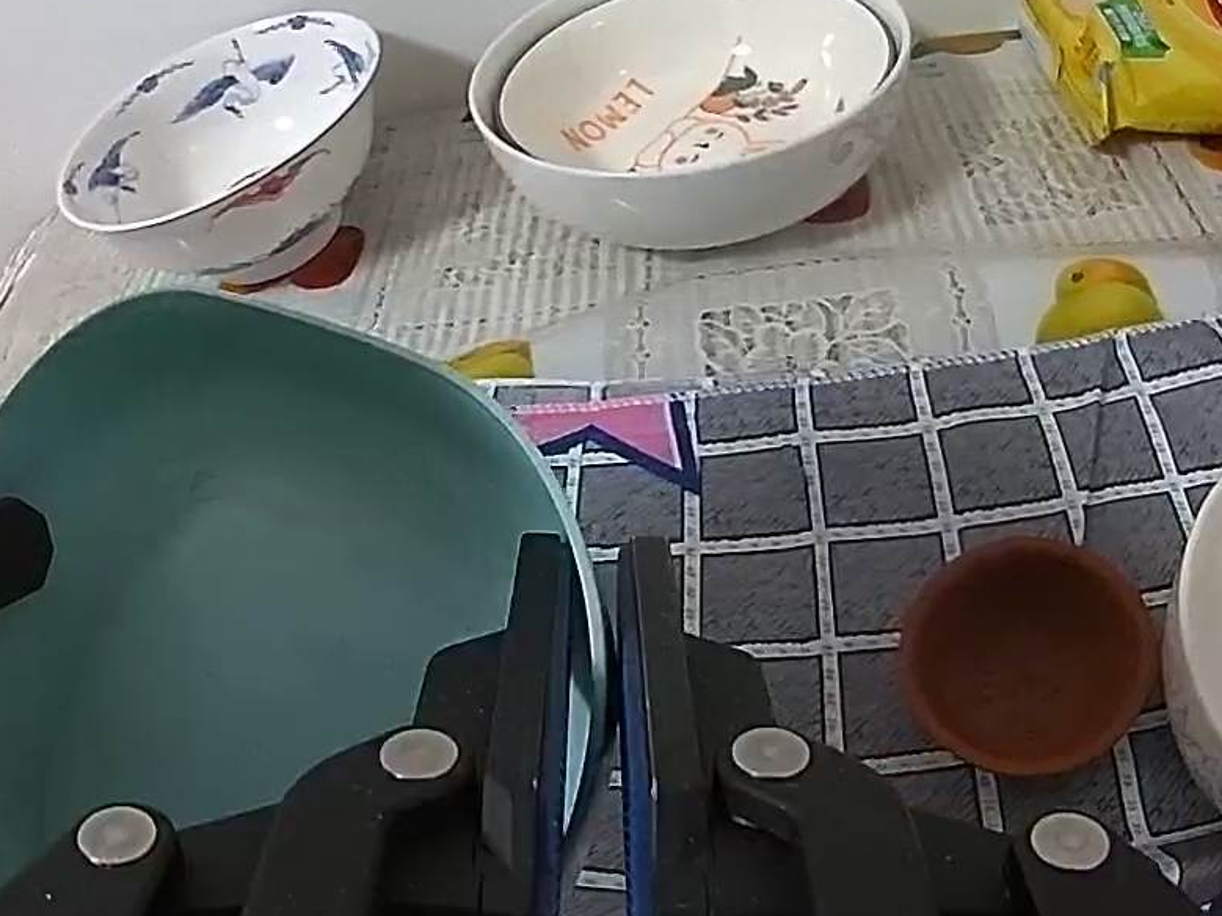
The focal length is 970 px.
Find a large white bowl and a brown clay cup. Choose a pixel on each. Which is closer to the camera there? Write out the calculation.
Large white bowl: pixel (672, 74), depth ≈ 48.5 cm
Brown clay cup: pixel (1029, 640), depth ≈ 24.2 cm
Depths: 24.2 < 48.5
Closer to the camera: brown clay cup
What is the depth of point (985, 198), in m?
0.397
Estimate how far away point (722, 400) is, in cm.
34.6
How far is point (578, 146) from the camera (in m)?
0.456
